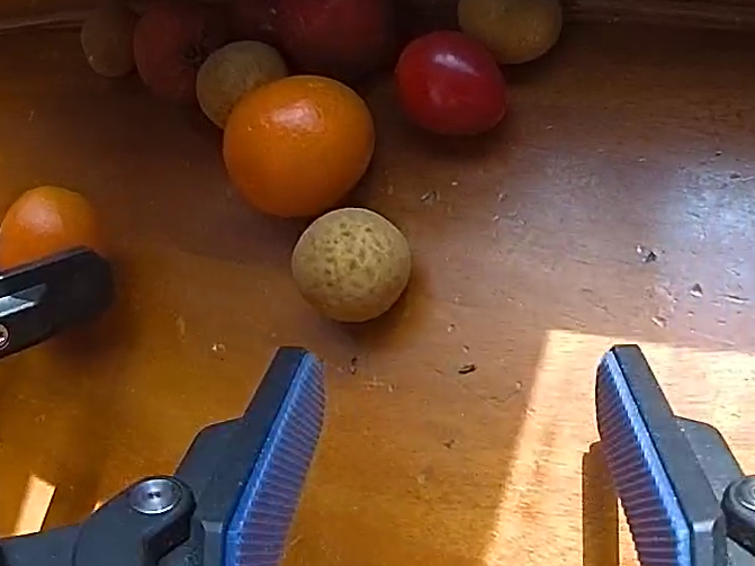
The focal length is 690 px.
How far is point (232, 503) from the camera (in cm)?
7.5
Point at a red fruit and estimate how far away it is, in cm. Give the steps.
Location: (339, 9)
Edge pixels: (278, 19), (392, 19)
Size in pixels = 392 - 278 = 114 px
Real size ~ 3.0 cm
Depth = focal length * real size / size in pixels = 690 * 3.0 / 114 = 18.2 cm
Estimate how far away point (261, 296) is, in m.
0.166
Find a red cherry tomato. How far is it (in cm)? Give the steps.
Location: (451, 86)
Edge pixels: (396, 83), (504, 83)
Size in pixels = 504 - 396 = 108 px
Real size ~ 2.6 cm
Depth = focal length * real size / size in pixels = 690 * 2.6 / 108 = 16.6 cm
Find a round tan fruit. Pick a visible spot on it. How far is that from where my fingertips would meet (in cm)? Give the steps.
Where the fingertips would meet: pixel (468, 374), depth ~ 12.9 cm
Round tan fruit: pixel (351, 259), depth ~ 14.0 cm
Ahead = object depth - fingertip depth = 14.0 - 12.9 = 1.1 cm
Right of the fingertips ~ -2.4 cm
Down from the fingertips ~ -2.1 cm
Distance = sqrt(ahead**2 + right**2 + down**2) = sqrt(1.1**2 + (-2.4)**2 + (-2.1)**2) = 3.4 cm
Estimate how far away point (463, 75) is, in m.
0.158
